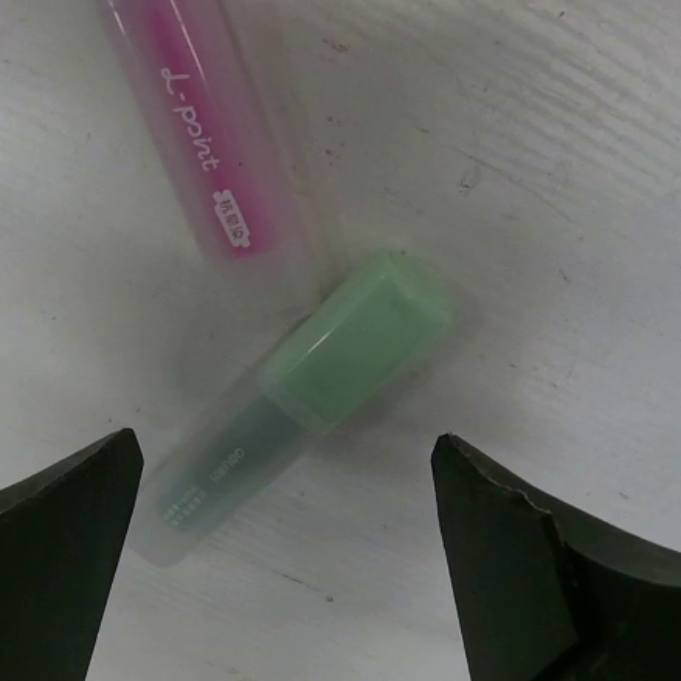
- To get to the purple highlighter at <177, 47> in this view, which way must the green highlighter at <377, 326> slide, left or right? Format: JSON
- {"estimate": "left"}
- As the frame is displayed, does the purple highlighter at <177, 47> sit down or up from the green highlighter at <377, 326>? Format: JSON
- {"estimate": "up"}
